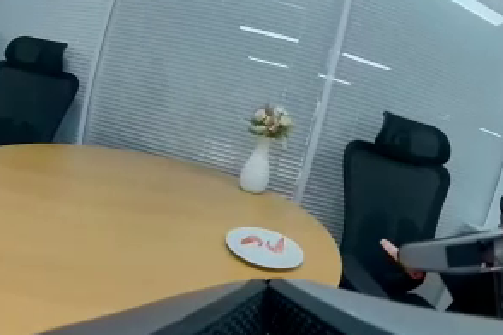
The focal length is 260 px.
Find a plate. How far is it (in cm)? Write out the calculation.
Pixel: (264, 248)
Edges: (224, 239), (304, 259)
Size in the image = √((304 − 224)² + (259 − 239)²) = 82 px
Real size ≈ 15.8 cm
Distance = focal length × real size / size in the image = 260 × 15.8 / 82 = 50.1 cm
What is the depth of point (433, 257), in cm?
19.7
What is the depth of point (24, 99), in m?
0.973
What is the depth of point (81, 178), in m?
0.584
